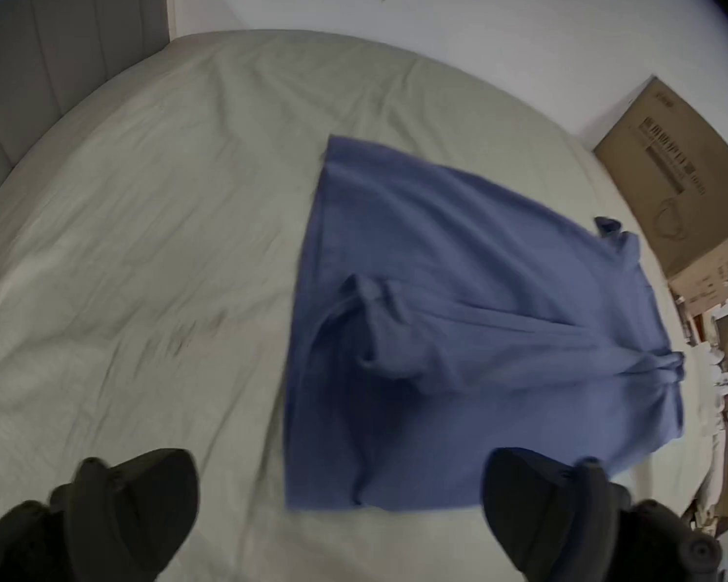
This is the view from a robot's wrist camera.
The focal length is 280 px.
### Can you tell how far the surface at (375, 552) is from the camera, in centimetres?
10.7 centimetres or so.

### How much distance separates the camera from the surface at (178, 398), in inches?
The surface at (178, 398) sits about 4.8 inches away.

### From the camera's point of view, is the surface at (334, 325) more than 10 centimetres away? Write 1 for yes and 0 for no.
1

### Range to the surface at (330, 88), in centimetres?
Around 33.2 centimetres.

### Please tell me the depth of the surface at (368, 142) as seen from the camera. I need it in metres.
About 0.271 metres.

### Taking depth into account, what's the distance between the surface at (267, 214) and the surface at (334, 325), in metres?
About 0.099 metres apart.

